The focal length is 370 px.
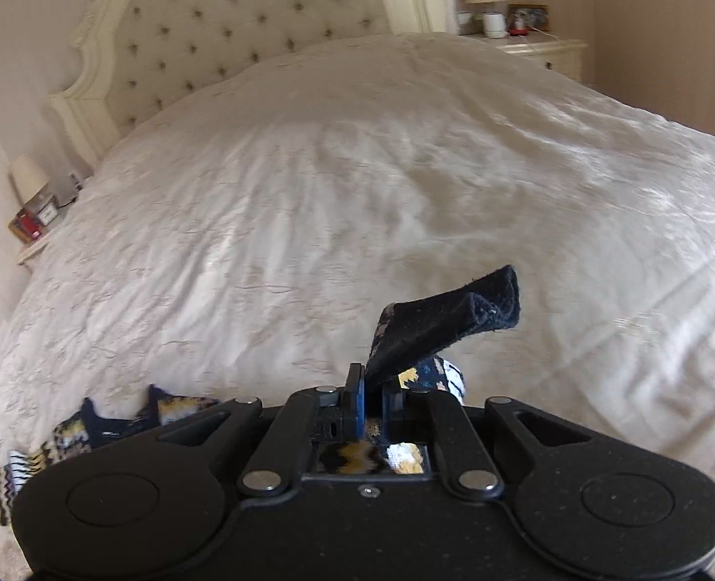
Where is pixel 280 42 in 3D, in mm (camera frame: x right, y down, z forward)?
(-327, -1018, 1233)

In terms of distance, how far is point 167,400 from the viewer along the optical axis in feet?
1.25

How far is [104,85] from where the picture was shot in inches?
45.05

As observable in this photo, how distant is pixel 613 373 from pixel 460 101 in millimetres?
698

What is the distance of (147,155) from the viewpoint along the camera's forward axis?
107.0 cm

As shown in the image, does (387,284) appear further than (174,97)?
No

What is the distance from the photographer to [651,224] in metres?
0.24

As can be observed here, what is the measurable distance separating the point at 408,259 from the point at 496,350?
0.559ft

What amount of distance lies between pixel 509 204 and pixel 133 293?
618mm

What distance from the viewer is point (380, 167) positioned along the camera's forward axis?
0.60 meters

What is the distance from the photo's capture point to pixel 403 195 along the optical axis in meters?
0.52

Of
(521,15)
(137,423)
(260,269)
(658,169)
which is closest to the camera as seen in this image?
(658,169)

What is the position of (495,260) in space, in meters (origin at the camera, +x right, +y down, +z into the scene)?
(0.130, -0.028, 0.327)

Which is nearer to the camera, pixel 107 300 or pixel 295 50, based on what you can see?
pixel 107 300

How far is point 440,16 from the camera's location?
126.1 centimetres

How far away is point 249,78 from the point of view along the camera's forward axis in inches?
45.34

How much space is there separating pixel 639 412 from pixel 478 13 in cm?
173.8

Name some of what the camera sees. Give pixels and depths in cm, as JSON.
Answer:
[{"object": "tufted cream headboard", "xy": [230, 40], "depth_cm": 117.9}]
